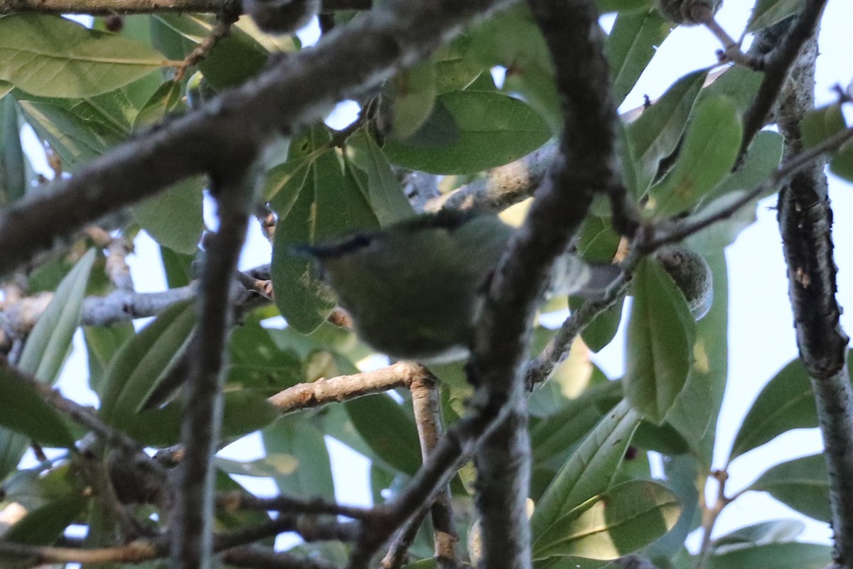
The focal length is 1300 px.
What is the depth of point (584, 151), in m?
0.315
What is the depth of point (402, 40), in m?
0.292
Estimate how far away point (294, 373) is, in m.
0.581
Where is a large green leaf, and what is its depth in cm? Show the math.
Position in the image: (310, 222)
Opposite edges: (297, 329), (323, 128)
Size in pixels = √((323 − 297)² + (329 − 128)²) = 203 px
True size ≈ 7.4 cm
Depth = focal length × true size / size in pixels = 1300 × 7.4 / 203 = 47.4 cm
